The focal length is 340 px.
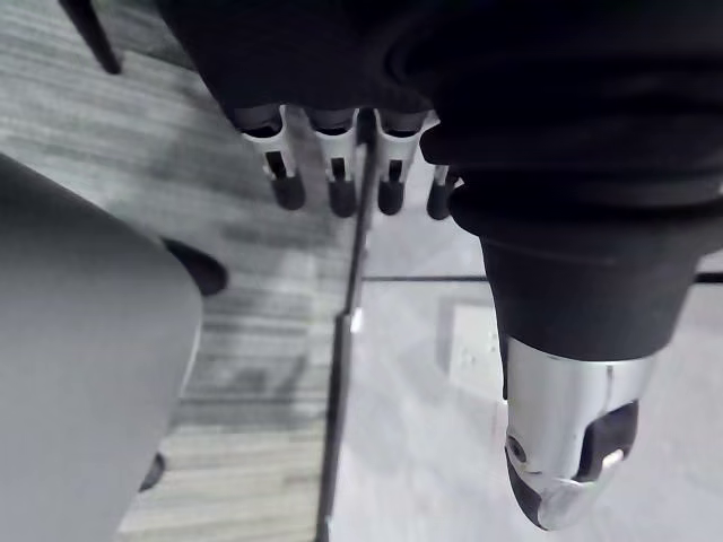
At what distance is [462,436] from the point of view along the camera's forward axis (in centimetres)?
36.3

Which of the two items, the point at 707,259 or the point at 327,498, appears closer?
the point at 707,259

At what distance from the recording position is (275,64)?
76 mm

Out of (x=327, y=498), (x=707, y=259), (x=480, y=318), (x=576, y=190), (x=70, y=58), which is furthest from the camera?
(x=327, y=498)

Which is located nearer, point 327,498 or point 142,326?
point 142,326

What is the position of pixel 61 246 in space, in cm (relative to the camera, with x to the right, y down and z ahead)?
(-10.9, -1.3, 12.0)

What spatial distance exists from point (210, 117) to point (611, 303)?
657 millimetres

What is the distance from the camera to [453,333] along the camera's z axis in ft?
1.30

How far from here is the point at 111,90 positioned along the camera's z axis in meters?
0.52

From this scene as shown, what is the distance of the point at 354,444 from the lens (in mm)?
588

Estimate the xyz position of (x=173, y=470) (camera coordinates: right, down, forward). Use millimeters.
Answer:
(-325, 306, 563)

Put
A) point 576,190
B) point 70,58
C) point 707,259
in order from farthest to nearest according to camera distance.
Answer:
point 70,58
point 707,259
point 576,190

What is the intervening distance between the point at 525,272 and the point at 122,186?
0.64m

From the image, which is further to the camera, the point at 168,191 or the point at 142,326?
the point at 168,191

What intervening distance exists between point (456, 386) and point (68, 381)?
339 millimetres

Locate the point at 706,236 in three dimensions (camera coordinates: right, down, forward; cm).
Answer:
(4.7, -0.7, 4.9)

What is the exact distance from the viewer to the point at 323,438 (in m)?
0.68

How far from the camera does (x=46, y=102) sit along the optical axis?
0.49 metres

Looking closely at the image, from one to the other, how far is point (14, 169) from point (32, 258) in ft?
0.14

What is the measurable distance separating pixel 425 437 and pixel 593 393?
1.271 ft

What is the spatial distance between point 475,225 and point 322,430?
683 mm

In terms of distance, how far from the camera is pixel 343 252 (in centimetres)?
67.9

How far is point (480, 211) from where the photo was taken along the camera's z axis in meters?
0.07
